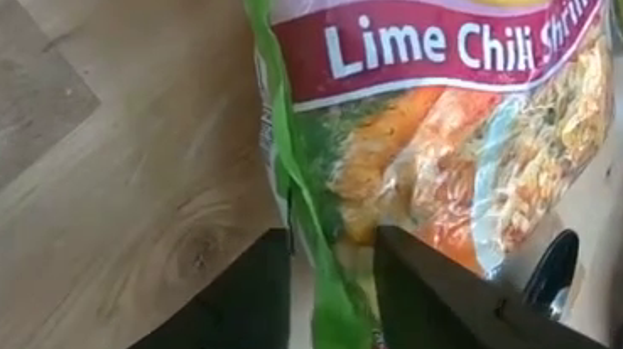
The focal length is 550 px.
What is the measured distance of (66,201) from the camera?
96mm

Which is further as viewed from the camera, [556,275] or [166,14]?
[556,275]

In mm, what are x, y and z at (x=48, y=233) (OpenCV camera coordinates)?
(-46, 10, 94)

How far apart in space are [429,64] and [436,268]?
3.8 cm

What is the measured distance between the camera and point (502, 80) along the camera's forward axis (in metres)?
0.115

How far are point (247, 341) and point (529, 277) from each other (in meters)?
0.141

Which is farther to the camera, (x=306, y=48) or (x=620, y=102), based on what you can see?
(x=620, y=102)

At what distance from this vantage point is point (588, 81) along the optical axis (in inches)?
5.57

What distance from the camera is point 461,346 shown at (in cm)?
6.5

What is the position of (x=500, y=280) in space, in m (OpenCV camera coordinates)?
(0.063, 0.036, 0.187)

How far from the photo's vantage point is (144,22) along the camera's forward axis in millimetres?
107

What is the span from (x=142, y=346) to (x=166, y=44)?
6.8 centimetres

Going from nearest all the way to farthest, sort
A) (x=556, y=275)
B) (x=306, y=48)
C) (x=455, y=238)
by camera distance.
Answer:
(x=306, y=48) < (x=455, y=238) < (x=556, y=275)

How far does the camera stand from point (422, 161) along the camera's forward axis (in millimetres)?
102

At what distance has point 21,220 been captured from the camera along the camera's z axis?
0.091 meters

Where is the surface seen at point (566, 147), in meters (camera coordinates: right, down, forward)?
(0.062, -0.007, 0.136)

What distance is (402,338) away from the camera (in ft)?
0.271

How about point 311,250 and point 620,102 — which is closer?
point 311,250

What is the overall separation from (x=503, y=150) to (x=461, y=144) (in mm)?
14

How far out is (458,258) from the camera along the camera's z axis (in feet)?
0.364

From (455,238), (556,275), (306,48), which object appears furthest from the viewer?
(556,275)

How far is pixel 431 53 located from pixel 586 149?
68mm
